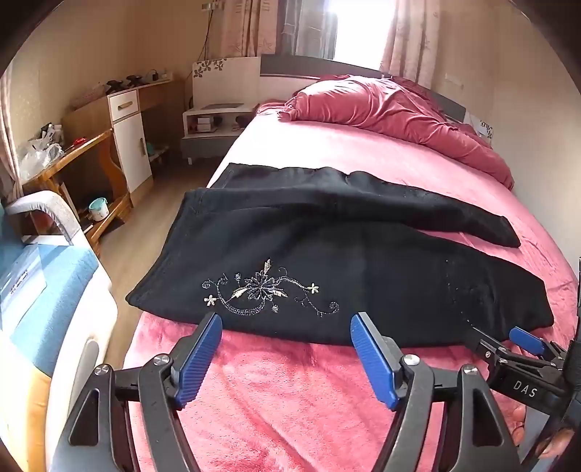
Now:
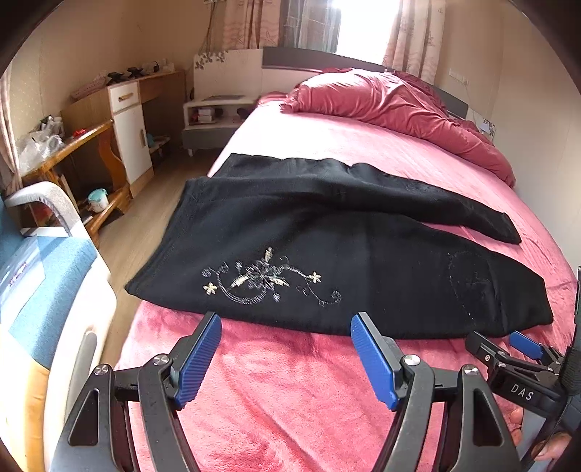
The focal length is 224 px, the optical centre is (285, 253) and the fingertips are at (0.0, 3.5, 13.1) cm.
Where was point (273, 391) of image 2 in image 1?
[272, 400]
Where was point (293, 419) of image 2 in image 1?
[292, 427]
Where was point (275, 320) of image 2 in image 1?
[274, 331]
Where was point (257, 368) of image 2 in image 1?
[257, 378]
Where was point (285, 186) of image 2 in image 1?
[282, 197]
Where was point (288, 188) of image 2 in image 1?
[285, 199]
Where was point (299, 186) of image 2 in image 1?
[296, 197]
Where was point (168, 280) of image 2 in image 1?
[168, 292]
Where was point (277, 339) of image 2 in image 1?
[276, 350]
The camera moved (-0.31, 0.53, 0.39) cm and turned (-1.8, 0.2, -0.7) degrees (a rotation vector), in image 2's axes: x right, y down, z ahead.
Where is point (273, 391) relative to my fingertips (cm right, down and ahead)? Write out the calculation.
Same point in image 1: (272, 400)
Lens distortion: too large to triangulate
Estimated depth ≈ 17.6 cm
Right of the camera ≈ -1.1 cm
Down from the camera ≈ 12.6 cm
Offset = (right, down, depth) - fingertips = (-1.1, 12.6, 17.6) - (0.0, 3.5, 13.1) = (-1.1, 9.1, 4.5) cm
Between the fingers? no
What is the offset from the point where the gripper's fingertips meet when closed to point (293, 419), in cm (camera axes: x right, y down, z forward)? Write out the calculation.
Same point in image 1: (292, 427)
Lens distortion: too large to triangulate
Estimated depth ≈ 15.9 cm
Right of the camera ≈ 0.7 cm
Down from the camera ≈ 14.8 cm
Offset = (right, down, depth) - fingertips = (0.7, 14.8, 15.9) - (0.0, 3.5, 13.1) = (0.7, 11.3, 2.8) cm
Between the fingers? no
